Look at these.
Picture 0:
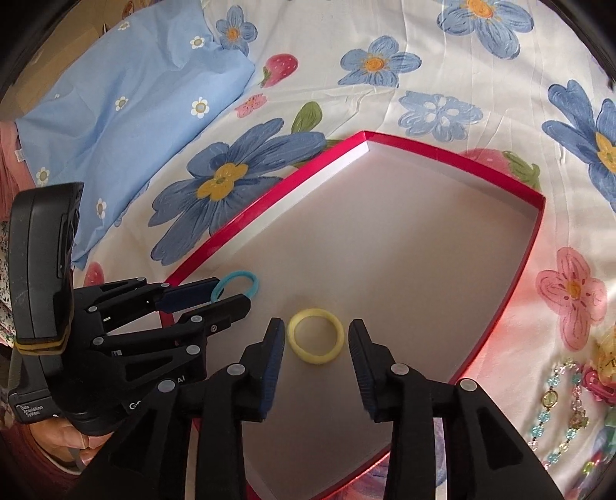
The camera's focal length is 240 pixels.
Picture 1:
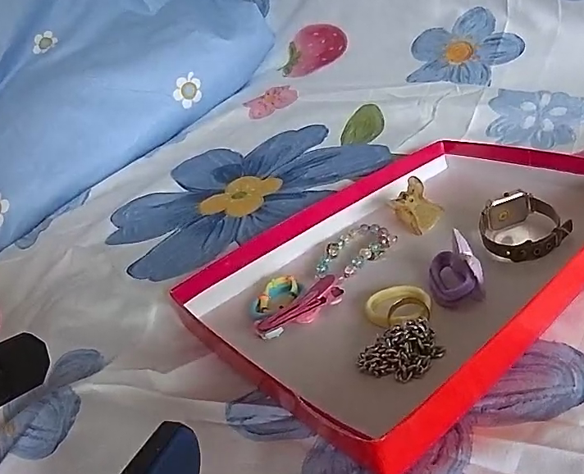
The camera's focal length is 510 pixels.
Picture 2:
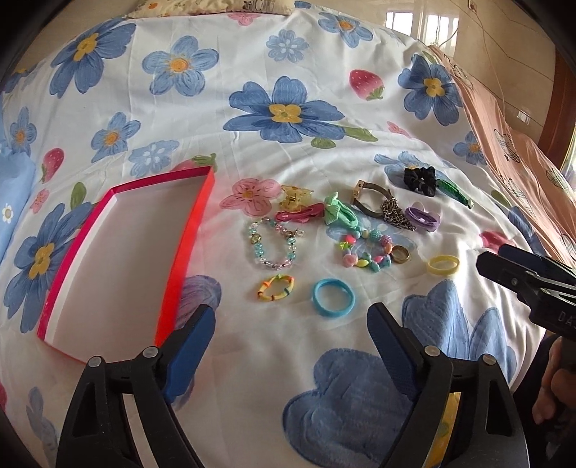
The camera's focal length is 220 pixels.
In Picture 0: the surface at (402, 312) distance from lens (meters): 0.140
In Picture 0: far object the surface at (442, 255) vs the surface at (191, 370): surface at (442, 255)
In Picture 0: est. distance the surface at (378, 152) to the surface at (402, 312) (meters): 0.189
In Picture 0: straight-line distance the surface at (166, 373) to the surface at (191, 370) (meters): 0.014
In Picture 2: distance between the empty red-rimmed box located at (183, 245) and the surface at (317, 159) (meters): 0.252
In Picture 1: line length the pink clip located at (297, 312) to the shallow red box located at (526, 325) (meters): 0.138
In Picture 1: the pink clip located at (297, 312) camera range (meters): 0.303
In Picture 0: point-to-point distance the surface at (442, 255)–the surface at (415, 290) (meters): 0.035
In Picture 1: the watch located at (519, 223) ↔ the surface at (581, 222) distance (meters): 0.045
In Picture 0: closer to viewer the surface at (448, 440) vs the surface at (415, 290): surface at (448, 440)
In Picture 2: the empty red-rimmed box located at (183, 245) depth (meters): 0.207
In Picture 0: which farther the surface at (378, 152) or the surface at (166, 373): surface at (378, 152)
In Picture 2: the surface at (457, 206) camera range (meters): 0.289
